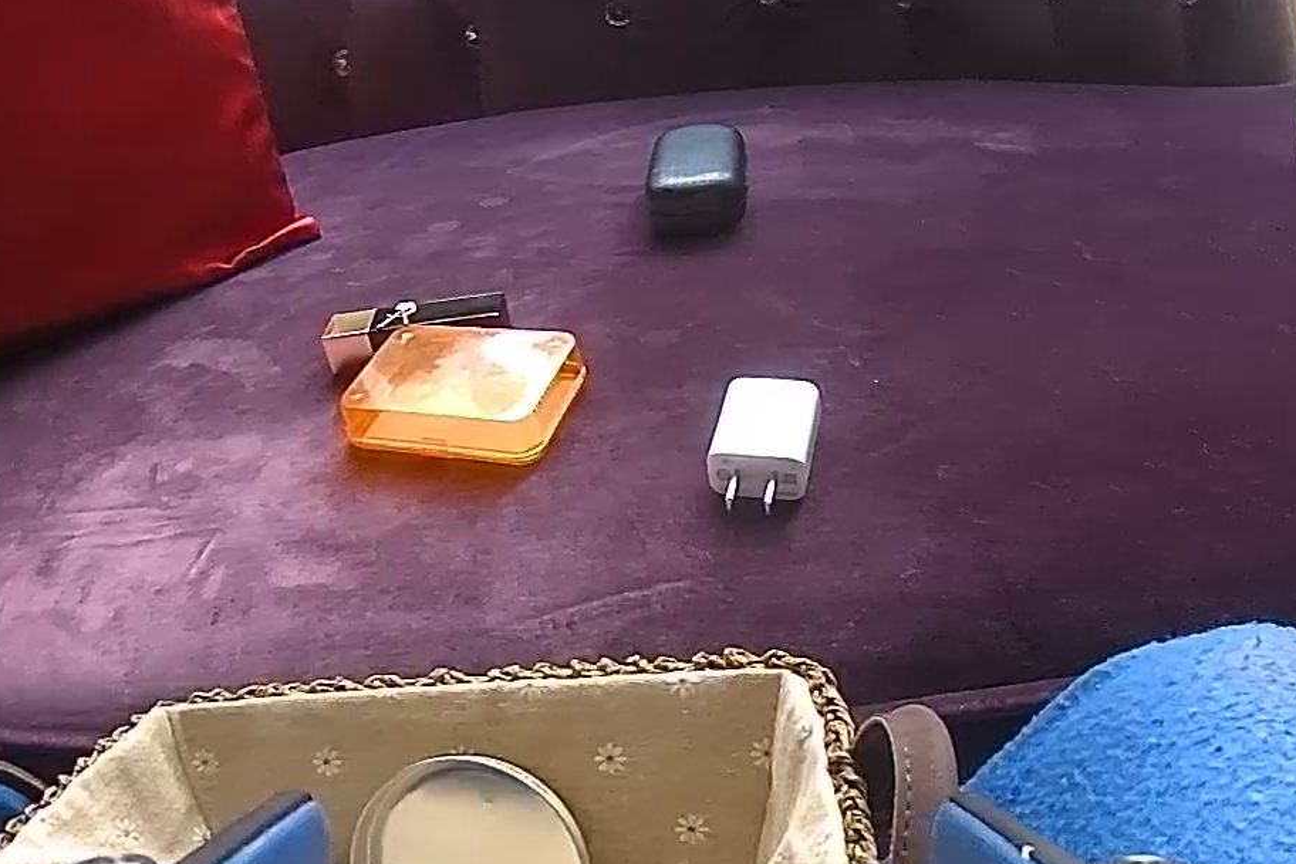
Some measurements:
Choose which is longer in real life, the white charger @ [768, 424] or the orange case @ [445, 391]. The orange case.
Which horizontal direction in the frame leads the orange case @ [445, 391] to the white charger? Right.
